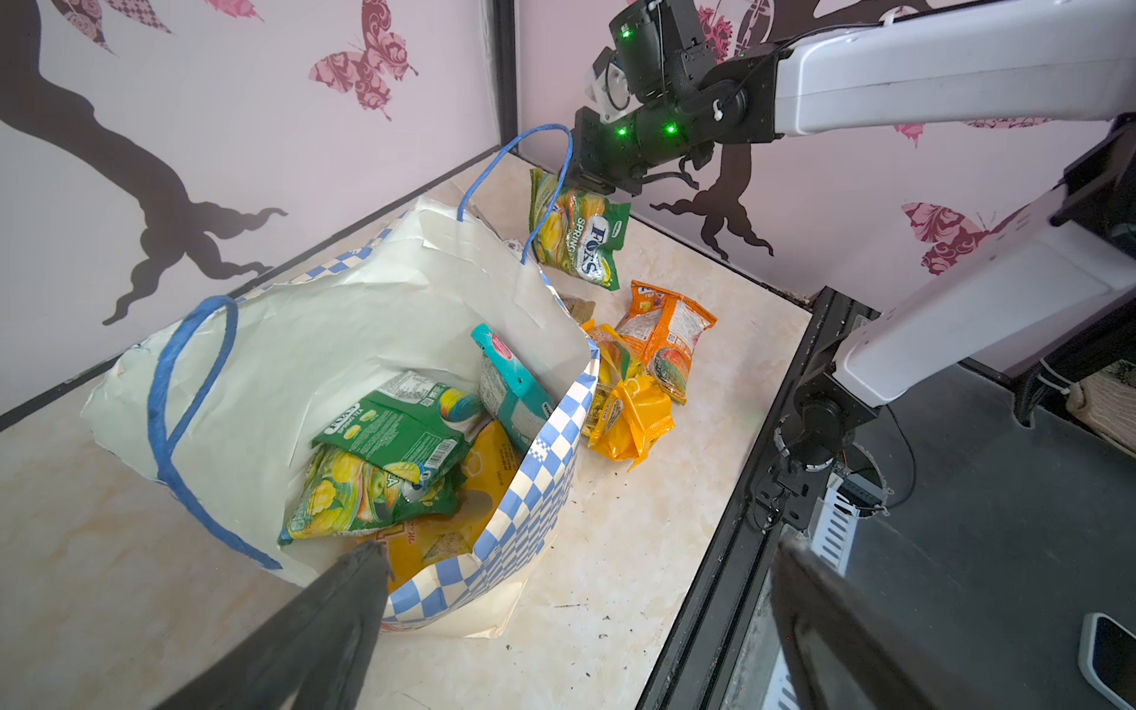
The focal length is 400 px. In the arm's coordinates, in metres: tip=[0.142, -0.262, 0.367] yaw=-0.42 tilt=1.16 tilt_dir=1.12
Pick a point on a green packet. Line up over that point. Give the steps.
Green packet: pixel (412, 425)
Where the gripper would land: (547, 660)
Error right in the picture ≈ -0.156 m
Error up in the picture ≈ 0.192 m
Picture right, in the arm's axes = (cos(yaw), sin(yaw)) = (cos(-0.42), sin(-0.42)) = (0.913, -0.408)
Picture up, in the arm's axes = (-sin(yaw), cos(yaw)) = (0.408, 0.913)
Move = error right * picture right + error up * picture up = -0.156 * (0.913, -0.408) + 0.192 * (0.408, 0.913) = (-0.064, 0.239) m
Target = tip + move = (0.142, -0.262) + (-0.064, 0.239) = (0.078, -0.023) m
Length of the move = sqrt((-0.064)^2 + 0.239^2) = 0.247 m
Lined up before moving (within 0.02 m)? 0.247 >= 0.02, so no
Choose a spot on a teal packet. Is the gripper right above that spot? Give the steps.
Teal packet: pixel (515, 397)
Where the gripper would land: (547, 660)
Error right in the picture ≈ -0.039 m
Error up in the picture ≈ 0.186 m
Picture right, in the arm's axes = (cos(yaw), sin(yaw)) = (cos(-0.42), sin(-0.42)) = (0.913, -0.408)
Picture up, in the arm's axes = (-sin(yaw), cos(yaw)) = (0.408, 0.913)
Move = error right * picture right + error up * picture up = -0.039 * (0.913, -0.408) + 0.186 * (0.408, 0.913) = (0.040, 0.186) m
Target = tip + move = (0.142, -0.262) + (0.040, 0.186) = (0.182, -0.076) m
Length of the move = sqrt(0.040^2 + 0.186^2) = 0.190 m
Lined up (within 0.02 m)? 0.190 >= 0.02, so no
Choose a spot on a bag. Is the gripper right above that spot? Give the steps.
Bag: pixel (305, 344)
Where the gripper would land: (547, 660)
Error right in the picture ≈ -0.233 m
Error up in the picture ≈ 0.213 m
Picture right, in the arm's axes = (cos(yaw), sin(yaw)) = (cos(-0.42), sin(-0.42)) = (0.913, -0.408)
Picture up, in the arm's axes = (-sin(yaw), cos(yaw)) = (0.408, 0.913)
Move = error right * picture right + error up * picture up = -0.233 * (0.913, -0.408) + 0.213 * (0.408, 0.913) = (-0.126, 0.290) m
Target = tip + move = (0.142, -0.262) + (-0.126, 0.290) = (0.016, 0.028) m
Length of the move = sqrt((-0.126)^2 + 0.290^2) = 0.316 m
Lined up (within 0.02 m)? 0.316 >= 0.02, so no
